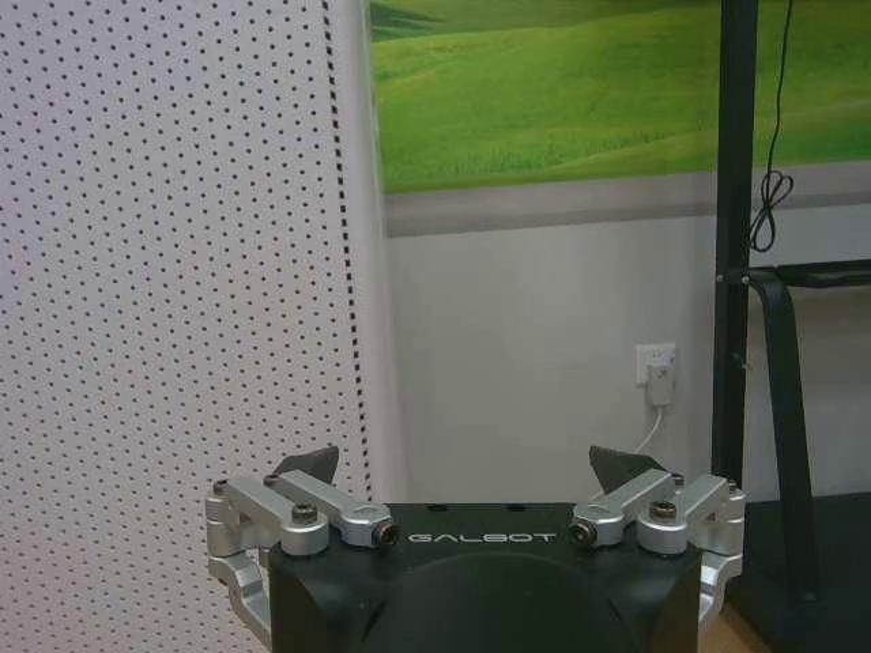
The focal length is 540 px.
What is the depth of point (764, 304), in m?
0.85
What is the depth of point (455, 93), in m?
1.02
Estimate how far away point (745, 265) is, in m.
0.94
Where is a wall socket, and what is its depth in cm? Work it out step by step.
Location: (648, 354)
Edges: (637, 365), (675, 365)
Apparent size = 675 - 637 = 38 px
Physical size ≈ 7.6 cm
Distance = focal length × physical size / apparent size = 540 × 7.6 / 38 = 108.0 cm
